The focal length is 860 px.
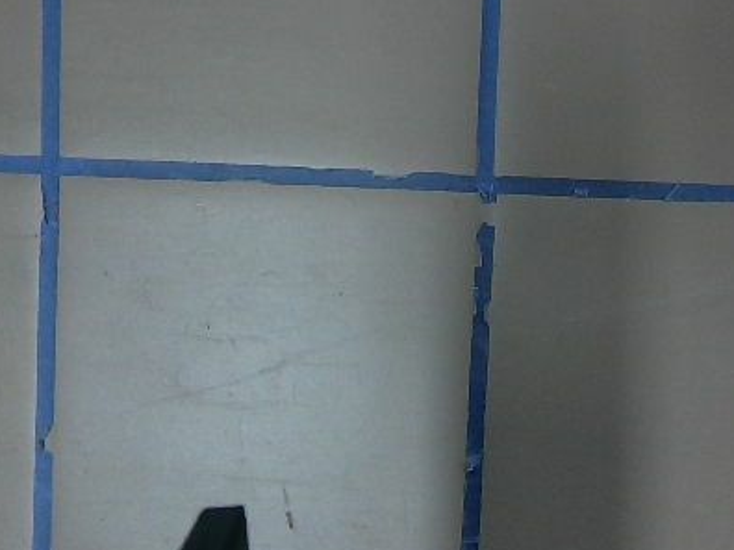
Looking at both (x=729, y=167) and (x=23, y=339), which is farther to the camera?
(x=23, y=339)

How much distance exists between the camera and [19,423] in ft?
1.66

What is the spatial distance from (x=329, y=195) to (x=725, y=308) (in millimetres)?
232

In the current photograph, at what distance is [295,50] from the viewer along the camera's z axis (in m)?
0.47

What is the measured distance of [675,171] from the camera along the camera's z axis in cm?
46.4

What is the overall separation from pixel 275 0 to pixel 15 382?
257mm

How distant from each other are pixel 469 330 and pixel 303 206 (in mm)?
116

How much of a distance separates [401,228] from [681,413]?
190 millimetres

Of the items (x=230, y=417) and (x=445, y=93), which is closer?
(x=445, y=93)

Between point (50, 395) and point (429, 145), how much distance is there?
25.3cm

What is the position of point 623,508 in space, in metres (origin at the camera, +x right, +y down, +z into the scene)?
(0.146, 0.133, 0.490)

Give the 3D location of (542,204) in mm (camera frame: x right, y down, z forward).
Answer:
(97, -39, 471)

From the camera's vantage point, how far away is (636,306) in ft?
1.56

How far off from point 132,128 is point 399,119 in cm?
14.7

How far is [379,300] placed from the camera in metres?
0.48

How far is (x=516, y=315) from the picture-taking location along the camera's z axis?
0.48m

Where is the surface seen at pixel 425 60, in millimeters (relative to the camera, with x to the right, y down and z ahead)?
(32, -118, 465)

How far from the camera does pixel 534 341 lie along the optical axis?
18.94 inches

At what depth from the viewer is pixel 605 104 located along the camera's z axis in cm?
46.2

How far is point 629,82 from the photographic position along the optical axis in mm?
459
